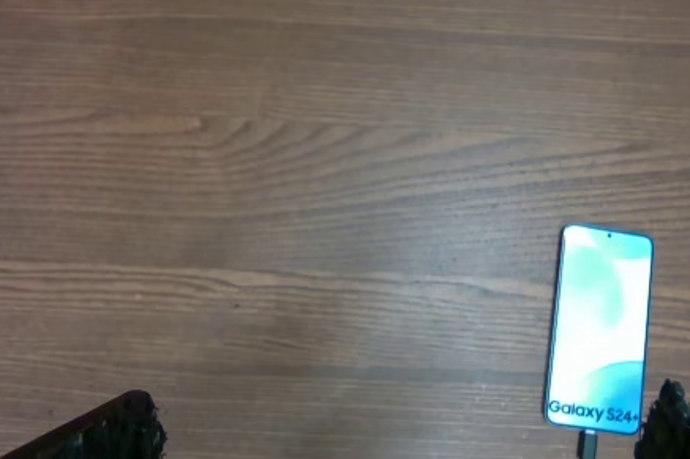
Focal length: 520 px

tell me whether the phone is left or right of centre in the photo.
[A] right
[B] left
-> [A] right
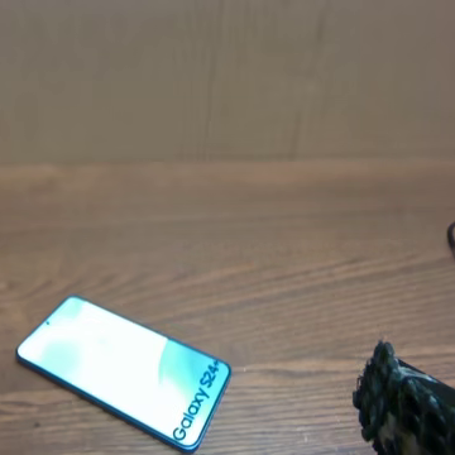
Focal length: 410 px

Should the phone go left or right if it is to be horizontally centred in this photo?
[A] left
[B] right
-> [B] right
